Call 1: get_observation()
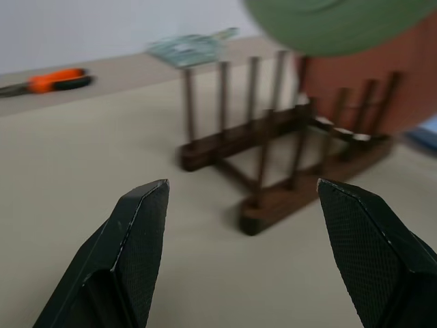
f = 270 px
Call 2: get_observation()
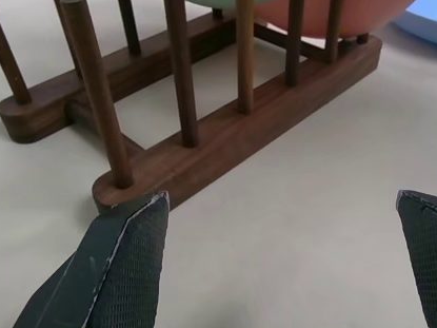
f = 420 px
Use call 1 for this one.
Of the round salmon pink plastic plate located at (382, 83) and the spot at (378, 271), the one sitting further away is the round salmon pink plastic plate located at (382, 83).
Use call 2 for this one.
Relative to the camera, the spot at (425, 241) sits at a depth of 8.9 cm.
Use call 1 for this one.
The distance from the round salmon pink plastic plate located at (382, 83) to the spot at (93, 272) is 27.1 cm.
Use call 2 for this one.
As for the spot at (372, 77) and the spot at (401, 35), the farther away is the spot at (401, 35).
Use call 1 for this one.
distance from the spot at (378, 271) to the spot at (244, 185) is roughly 17.4 cm
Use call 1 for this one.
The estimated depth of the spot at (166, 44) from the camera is 59.5 cm.
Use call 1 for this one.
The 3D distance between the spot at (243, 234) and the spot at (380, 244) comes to 14.0 cm.
